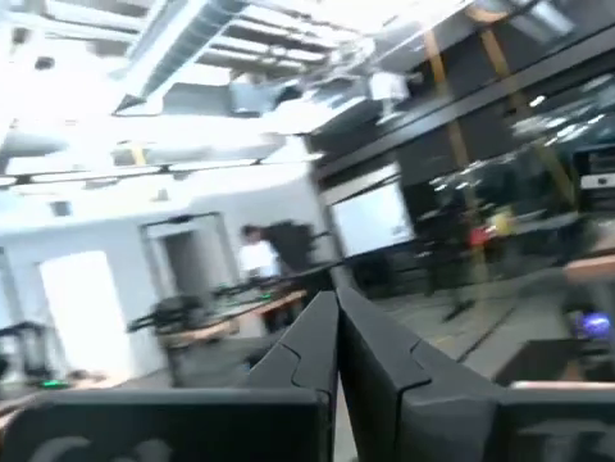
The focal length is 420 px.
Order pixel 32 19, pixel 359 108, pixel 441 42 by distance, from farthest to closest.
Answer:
pixel 359 108, pixel 441 42, pixel 32 19

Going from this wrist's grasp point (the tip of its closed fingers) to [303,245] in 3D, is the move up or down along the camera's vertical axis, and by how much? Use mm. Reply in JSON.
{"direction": "down", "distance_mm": 148}

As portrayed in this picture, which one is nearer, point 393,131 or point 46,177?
point 46,177

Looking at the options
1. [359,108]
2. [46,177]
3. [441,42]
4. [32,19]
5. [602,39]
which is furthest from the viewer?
[359,108]

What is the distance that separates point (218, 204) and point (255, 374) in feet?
18.13

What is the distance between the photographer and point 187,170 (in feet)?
17.55

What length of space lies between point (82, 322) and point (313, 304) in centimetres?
472.1

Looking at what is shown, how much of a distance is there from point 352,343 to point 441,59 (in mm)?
5585

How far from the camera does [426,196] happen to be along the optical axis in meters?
4.64

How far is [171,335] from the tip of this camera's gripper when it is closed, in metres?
3.94

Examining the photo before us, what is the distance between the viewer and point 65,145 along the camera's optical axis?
4.53 m

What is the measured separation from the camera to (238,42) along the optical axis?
14.074ft

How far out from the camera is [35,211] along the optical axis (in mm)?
4404

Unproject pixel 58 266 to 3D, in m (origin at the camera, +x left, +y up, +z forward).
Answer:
(2.628, -0.371, 4.263)

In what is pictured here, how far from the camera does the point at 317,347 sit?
0.236 ft

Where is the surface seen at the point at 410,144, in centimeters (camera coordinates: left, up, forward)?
(-126.5, 106.4, 515.6)

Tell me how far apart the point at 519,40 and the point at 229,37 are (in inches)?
121.69

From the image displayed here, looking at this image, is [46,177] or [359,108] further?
[359,108]

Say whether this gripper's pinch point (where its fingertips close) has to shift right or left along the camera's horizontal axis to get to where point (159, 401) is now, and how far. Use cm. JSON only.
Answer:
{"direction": "left", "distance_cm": 1.9}

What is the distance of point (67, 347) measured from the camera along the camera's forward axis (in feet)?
12.93

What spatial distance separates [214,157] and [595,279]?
4645 mm

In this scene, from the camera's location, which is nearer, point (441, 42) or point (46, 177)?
point (46, 177)

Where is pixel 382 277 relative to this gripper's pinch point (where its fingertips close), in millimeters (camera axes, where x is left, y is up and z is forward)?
(-897, -548, 4954)

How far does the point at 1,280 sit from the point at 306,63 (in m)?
3.95

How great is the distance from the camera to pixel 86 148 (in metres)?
4.68

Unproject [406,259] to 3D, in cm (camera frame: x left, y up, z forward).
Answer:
(-112.9, -33.0, 477.5)

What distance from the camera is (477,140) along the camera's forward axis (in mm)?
4711
